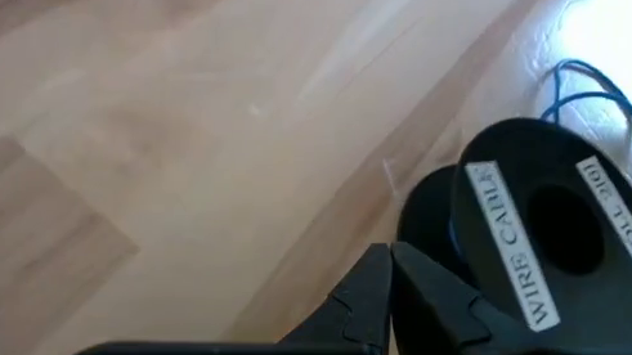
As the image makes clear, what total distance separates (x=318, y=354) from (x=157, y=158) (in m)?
0.090

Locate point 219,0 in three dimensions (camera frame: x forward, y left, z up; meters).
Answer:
(0.138, 0.031, 0.057)

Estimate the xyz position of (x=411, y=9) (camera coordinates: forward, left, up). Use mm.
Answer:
(167, -38, 67)

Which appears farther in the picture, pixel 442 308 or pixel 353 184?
pixel 353 184

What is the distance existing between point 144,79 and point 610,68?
20.9cm

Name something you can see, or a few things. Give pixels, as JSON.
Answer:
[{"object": "small black wire spool", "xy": [560, 245]}]

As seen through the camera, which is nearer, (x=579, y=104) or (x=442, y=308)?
(x=442, y=308)

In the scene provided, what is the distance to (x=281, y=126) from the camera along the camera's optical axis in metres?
0.127

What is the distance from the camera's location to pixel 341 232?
11.9cm

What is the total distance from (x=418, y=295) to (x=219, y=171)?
6.6 centimetres

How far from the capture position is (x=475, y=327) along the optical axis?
59 mm

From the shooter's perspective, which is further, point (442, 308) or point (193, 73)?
point (193, 73)

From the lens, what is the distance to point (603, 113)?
180 millimetres

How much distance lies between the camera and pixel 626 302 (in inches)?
3.71

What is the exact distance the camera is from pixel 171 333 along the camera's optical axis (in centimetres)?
9.6

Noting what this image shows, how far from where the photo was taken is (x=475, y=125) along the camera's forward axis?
153mm

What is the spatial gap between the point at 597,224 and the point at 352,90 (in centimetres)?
8.3

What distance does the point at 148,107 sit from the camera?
0.116 m
